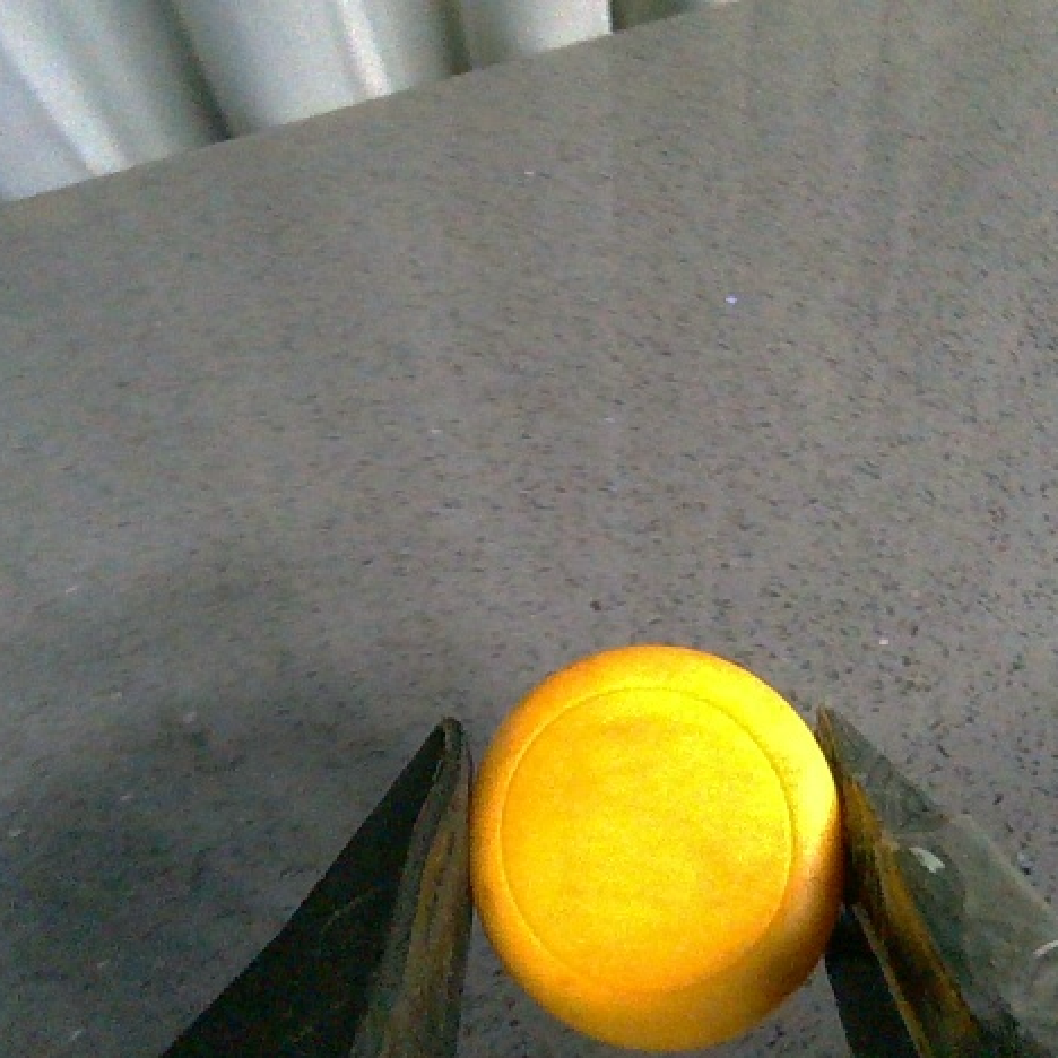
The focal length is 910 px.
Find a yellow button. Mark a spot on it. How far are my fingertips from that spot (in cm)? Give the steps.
Where the fingertips would meet: pixel (632, 746), depth: about 10.2 cm
Yellow button: pixel (656, 812), depth: about 8.3 cm
Ahead = object depth - fingertip depth = 8.3 - 10.2 = -1.9 cm
Right of the fingertips: about 0.1 cm
Down from the fingertips: about 0.2 cm
Straight-line distance = sqrt(ahead^2 + right^2 + down^2) = sqrt((-1.9)^2 + 0.1^2 + 0.2^2) = 1.9 cm
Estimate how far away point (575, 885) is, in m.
0.082
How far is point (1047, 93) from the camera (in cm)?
40.8
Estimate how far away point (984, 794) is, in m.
0.227
